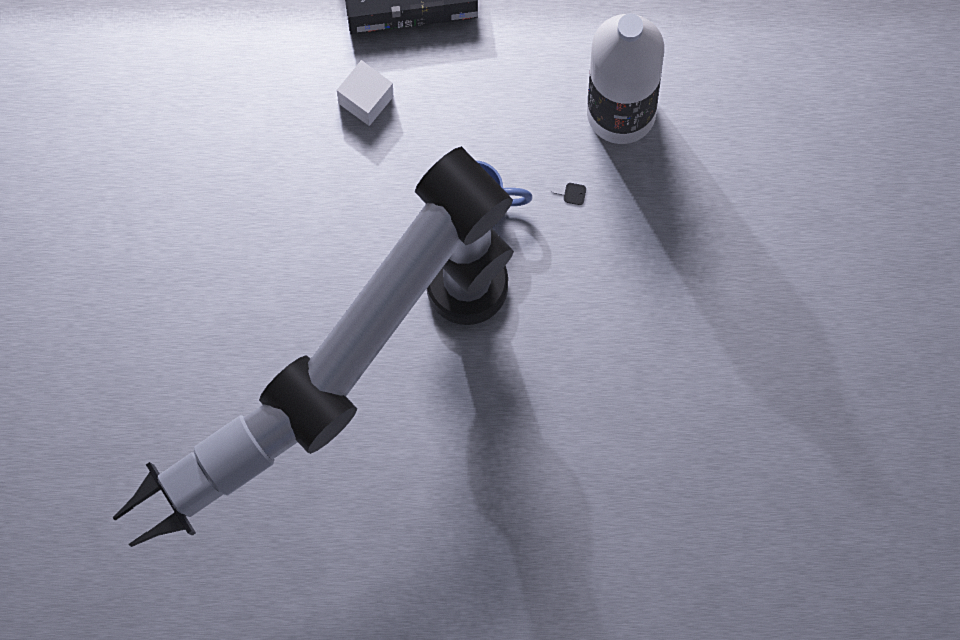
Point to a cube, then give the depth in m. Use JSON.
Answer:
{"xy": [365, 93], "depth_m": 4.875}

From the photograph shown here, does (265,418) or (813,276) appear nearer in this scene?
(265,418)

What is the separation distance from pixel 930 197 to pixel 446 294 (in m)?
0.623

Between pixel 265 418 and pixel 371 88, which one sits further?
pixel 371 88

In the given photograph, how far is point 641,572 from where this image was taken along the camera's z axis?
4758mm

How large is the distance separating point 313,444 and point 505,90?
659 millimetres

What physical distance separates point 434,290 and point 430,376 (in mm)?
107

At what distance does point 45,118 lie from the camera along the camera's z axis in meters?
4.920

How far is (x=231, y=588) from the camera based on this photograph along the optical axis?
4753 mm

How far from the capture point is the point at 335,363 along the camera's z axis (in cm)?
447.9

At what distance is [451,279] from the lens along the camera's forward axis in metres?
4.750

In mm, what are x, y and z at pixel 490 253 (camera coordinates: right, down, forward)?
(13, -79, 4658)

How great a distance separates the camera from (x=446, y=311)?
4.815 metres

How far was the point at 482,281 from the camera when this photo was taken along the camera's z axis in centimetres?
469.9

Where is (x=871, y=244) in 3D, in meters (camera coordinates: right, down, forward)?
(0.490, -0.094, 4.873)

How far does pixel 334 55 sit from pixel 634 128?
0.398 meters

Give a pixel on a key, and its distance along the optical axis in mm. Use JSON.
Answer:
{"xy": [572, 193], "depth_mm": 4889}

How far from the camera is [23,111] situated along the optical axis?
4.922 metres
